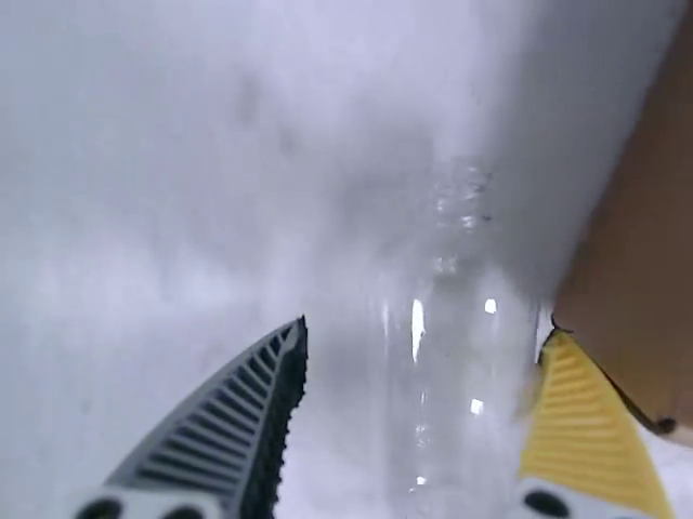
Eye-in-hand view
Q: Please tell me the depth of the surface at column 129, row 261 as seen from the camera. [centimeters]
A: 13.5 cm.
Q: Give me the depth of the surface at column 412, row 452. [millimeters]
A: 156 mm.
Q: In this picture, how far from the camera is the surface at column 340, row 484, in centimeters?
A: 16.0 cm.
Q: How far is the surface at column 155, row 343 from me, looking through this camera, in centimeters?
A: 14.3 cm.
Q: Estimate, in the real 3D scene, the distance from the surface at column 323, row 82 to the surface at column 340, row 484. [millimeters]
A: 123 mm.
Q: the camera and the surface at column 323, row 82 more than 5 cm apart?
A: Yes.
